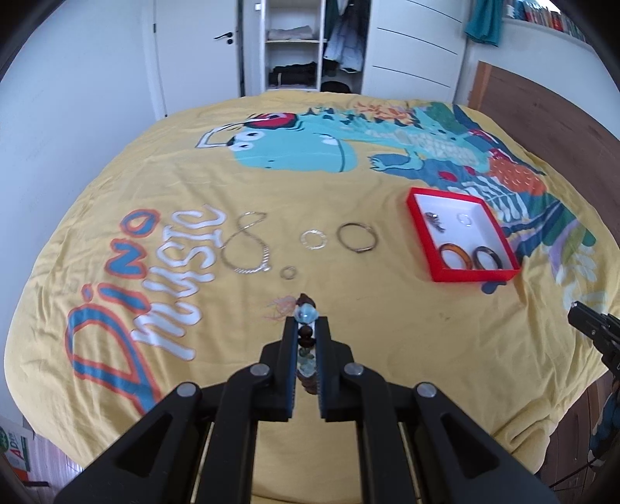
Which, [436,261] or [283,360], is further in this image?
[436,261]

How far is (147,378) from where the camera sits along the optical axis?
22.0 centimetres

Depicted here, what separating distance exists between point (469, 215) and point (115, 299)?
0.71 m

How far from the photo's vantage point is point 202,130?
702mm

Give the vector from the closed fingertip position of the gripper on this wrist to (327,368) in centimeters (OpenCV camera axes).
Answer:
(0.8, 0.4, -5.1)

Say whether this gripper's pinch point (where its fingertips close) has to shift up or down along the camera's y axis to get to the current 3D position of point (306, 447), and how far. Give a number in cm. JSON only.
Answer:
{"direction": "down", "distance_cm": 16.2}

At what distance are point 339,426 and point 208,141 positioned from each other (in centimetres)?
77.3

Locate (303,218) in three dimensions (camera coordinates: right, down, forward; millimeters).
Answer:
(-7, -77, 418)

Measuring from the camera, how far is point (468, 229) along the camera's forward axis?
426mm

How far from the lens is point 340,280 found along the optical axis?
1.114 ft

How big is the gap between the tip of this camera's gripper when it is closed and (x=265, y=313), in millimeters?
181

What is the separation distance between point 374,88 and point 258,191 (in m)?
1.40

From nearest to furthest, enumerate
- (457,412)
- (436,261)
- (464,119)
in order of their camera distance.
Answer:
(457,412)
(436,261)
(464,119)

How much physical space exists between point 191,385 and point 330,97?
1260 millimetres

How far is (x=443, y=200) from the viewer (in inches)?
17.82

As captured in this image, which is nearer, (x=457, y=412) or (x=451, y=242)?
(x=457, y=412)

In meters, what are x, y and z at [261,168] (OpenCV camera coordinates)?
(-0.104, -0.213, 0.513)

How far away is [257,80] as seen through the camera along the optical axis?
1.20 m

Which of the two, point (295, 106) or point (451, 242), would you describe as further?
point (295, 106)

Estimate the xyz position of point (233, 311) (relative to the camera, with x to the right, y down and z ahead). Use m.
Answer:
(-0.097, 0.065, 0.298)

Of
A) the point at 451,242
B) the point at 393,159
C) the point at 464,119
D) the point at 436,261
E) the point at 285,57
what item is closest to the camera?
the point at 436,261

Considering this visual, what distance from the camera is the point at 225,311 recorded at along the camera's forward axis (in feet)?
0.97

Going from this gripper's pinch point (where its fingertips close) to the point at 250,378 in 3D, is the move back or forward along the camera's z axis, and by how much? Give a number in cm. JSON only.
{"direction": "back", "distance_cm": 5.6}

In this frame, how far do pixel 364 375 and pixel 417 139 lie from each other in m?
0.86

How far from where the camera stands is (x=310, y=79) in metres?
1.30

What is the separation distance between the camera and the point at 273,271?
0.34 m

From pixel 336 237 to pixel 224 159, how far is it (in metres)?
0.38
